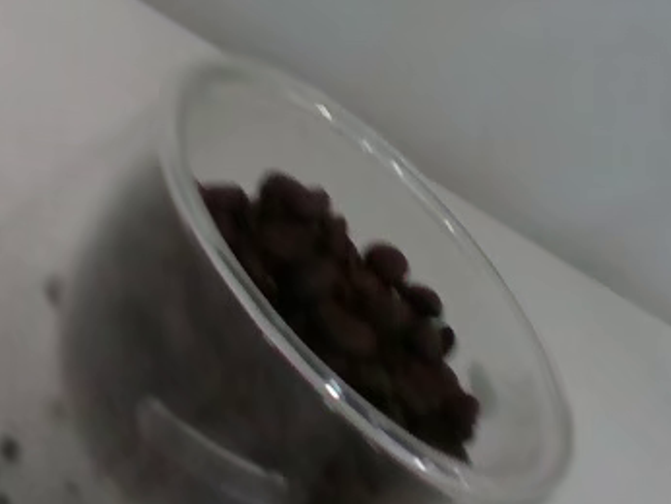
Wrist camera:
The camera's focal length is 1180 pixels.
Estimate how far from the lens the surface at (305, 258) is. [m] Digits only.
0.208
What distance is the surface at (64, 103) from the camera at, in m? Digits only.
0.315
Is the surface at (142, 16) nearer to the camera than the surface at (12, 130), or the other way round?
surface at (12, 130)
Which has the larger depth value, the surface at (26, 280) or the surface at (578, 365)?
surface at (578, 365)
